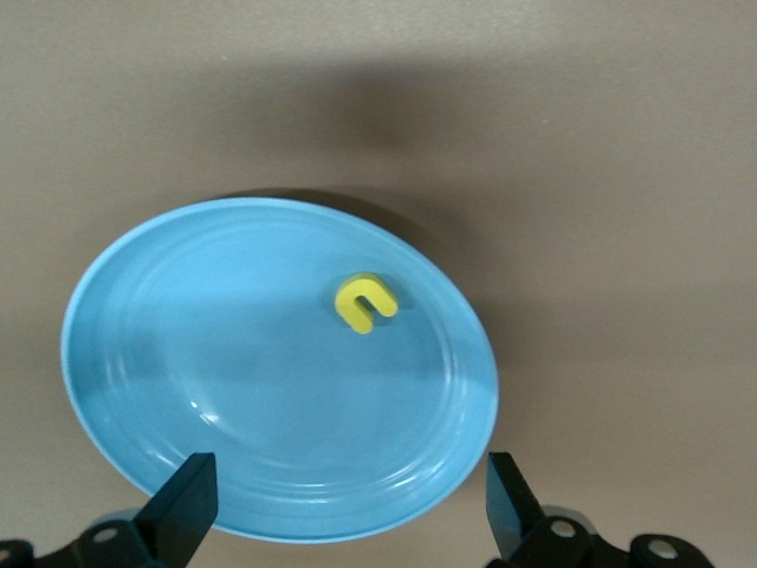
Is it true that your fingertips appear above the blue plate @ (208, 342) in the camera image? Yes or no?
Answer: no
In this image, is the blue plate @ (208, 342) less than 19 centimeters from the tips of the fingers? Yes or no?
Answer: yes
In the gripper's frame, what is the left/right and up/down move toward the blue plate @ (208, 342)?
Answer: left 7.4 centimeters, up 3.1 centimeters
